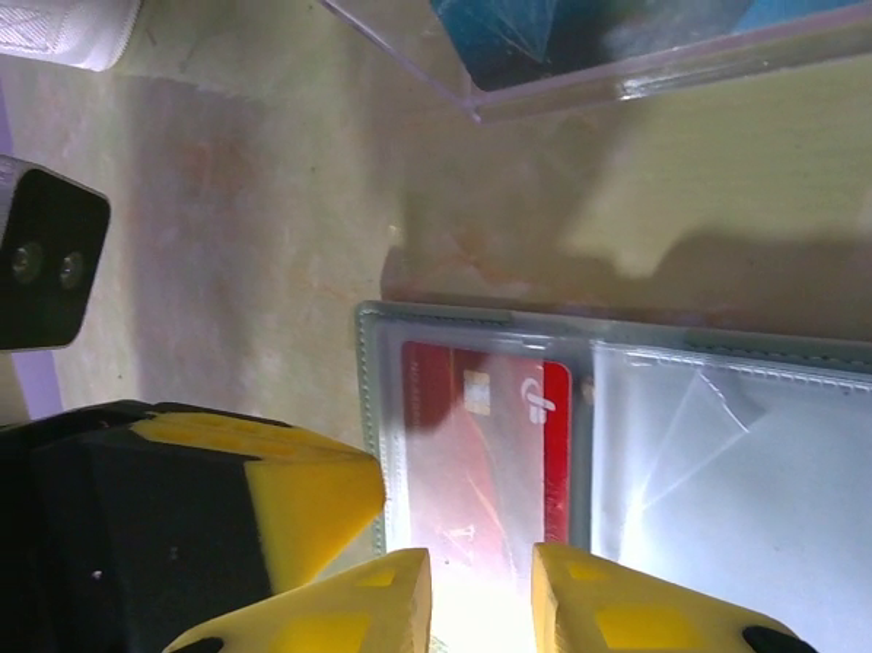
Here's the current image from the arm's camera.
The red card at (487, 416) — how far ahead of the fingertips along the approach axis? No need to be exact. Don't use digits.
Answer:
Five centimetres.
